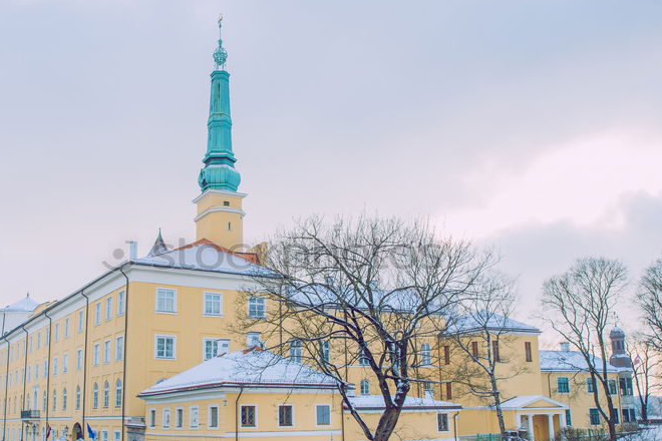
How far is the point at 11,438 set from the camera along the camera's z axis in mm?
63671

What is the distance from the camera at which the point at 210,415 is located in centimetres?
2874

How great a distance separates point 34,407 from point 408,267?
4480cm

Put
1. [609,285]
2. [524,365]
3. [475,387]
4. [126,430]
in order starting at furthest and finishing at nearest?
[524,365], [609,285], [126,430], [475,387]

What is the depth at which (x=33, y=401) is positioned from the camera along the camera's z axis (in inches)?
2242

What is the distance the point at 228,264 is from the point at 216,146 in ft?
57.0

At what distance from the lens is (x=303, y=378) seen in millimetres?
30597

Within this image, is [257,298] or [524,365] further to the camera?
[524,365]

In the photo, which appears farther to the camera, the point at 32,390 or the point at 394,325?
the point at 32,390

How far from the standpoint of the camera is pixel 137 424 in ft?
118

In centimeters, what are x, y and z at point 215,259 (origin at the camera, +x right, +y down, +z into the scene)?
(-782, 261, 4415)

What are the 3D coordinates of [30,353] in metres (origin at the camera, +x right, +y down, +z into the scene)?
(-28.72, 12.68, 60.69)

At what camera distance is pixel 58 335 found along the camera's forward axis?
174 ft

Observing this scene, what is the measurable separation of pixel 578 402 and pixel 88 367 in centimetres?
4436

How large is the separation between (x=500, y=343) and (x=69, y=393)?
33785 millimetres

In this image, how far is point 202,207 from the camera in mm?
57505

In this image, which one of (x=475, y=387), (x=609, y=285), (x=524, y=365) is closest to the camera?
(x=475, y=387)

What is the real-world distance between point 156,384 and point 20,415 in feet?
97.5

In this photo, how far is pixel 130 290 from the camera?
39.6 m

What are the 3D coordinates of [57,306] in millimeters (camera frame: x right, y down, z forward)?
(-22422, 7014, 52473)

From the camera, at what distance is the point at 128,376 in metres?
38.1

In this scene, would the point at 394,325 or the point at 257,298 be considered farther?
the point at 257,298

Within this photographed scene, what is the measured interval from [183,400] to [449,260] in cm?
1471
